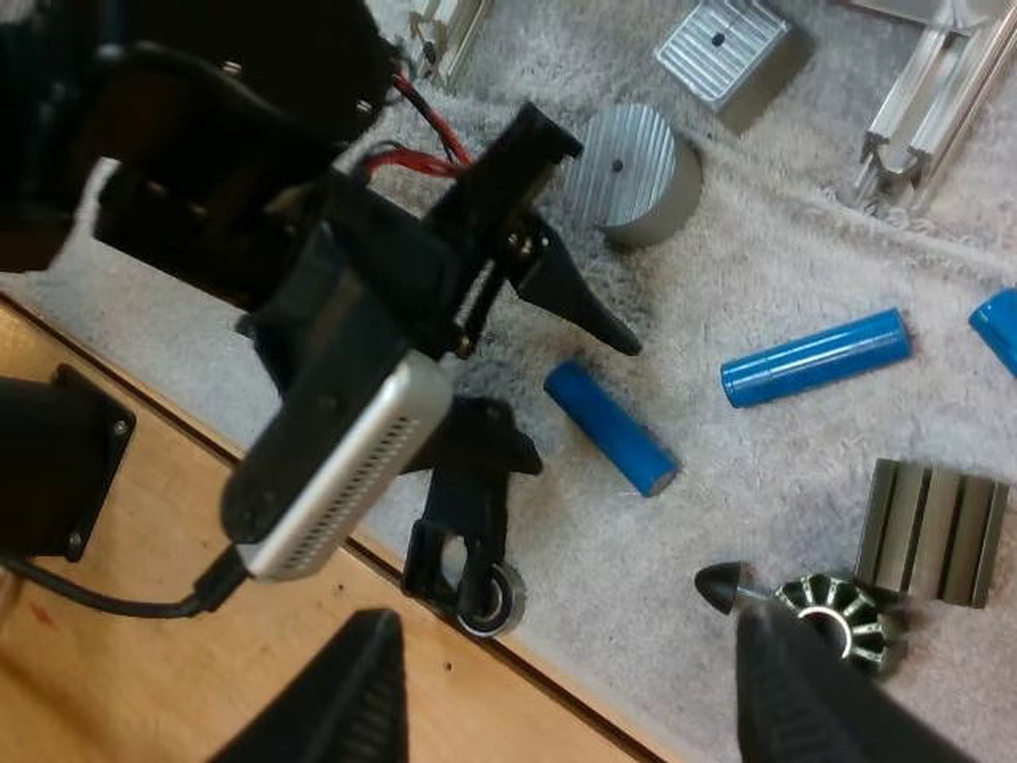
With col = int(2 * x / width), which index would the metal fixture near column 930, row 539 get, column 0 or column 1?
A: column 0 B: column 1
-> B
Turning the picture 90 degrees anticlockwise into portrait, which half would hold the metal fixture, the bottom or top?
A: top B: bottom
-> A
